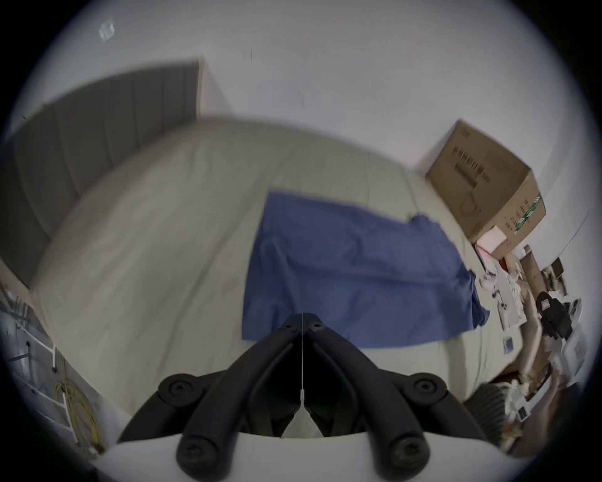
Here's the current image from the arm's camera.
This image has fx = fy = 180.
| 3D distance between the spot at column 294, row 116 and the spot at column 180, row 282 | 967 millimetres |
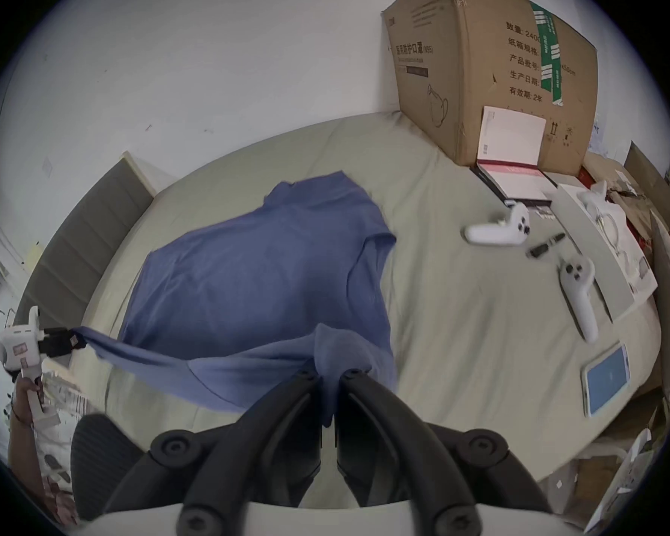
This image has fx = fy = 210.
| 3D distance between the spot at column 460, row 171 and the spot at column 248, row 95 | 930 millimetres |
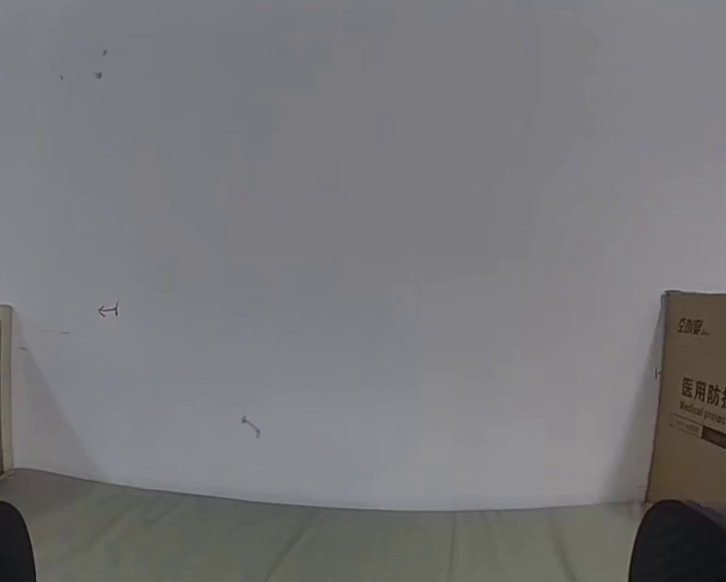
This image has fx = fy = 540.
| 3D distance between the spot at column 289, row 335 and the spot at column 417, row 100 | 576 millimetres |
